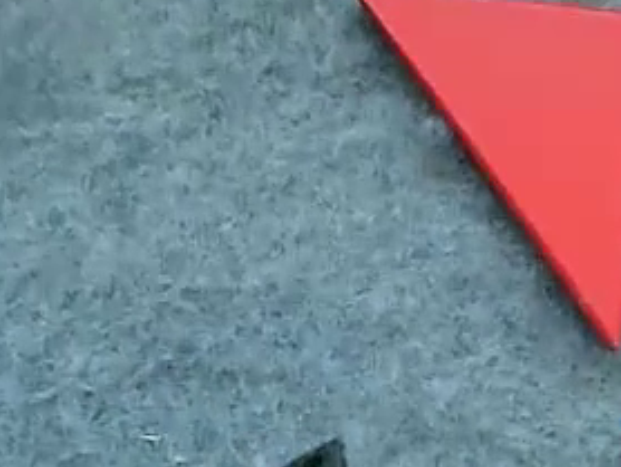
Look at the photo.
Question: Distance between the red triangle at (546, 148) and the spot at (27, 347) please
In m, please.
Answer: 0.121 metres.

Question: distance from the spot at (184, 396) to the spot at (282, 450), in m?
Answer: 0.025 metres.

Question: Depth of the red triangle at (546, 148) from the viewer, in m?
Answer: 0.202 metres.

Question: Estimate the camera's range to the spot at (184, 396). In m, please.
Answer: 0.219 metres.

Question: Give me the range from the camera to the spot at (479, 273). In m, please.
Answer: 0.208 metres.

